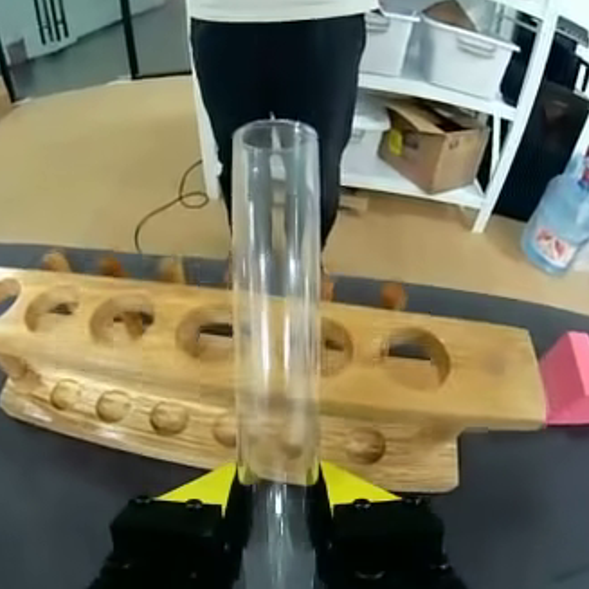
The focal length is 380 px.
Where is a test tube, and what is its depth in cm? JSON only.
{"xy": [276, 152], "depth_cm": 9.9}
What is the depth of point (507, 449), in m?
0.17
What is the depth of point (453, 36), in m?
0.82
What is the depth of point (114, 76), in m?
2.55
